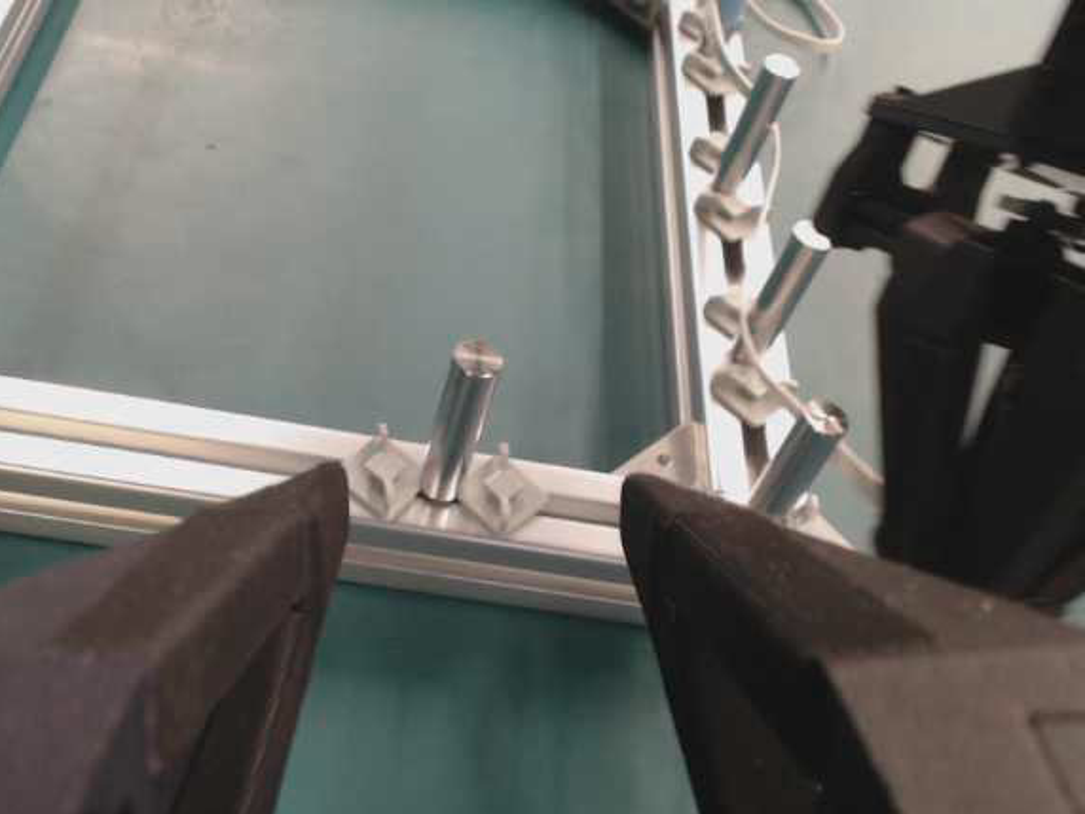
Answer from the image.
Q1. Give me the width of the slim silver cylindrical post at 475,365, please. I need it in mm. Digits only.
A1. 12

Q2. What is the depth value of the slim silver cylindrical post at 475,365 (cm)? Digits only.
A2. 28.4

